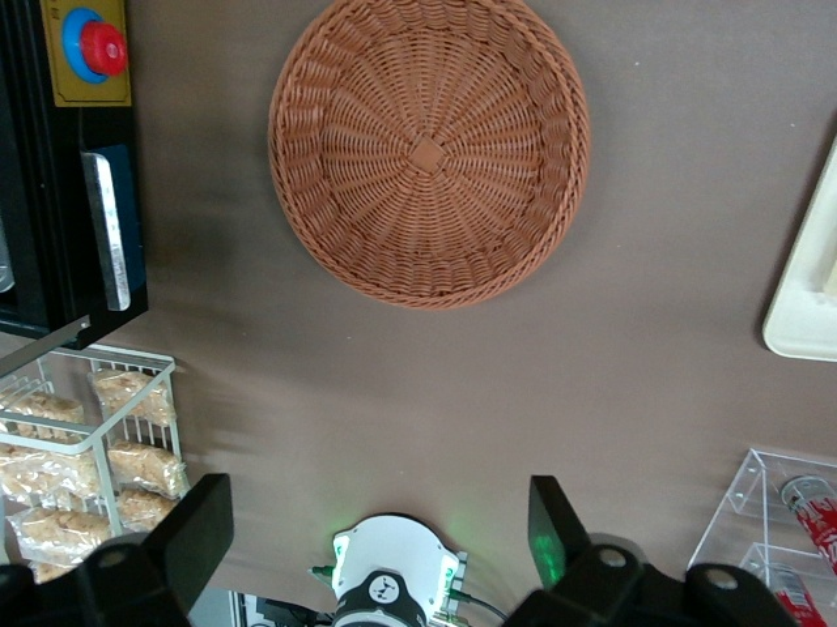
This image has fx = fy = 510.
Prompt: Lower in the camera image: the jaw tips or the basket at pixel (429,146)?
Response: the jaw tips

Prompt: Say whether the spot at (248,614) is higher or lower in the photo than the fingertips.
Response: lower

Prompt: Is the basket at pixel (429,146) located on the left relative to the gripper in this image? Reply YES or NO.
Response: NO

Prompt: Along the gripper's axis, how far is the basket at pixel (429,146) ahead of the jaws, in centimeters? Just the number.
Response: 35.9

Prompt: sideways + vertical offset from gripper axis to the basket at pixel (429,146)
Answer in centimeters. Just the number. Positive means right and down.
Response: (2.2, -16.3)

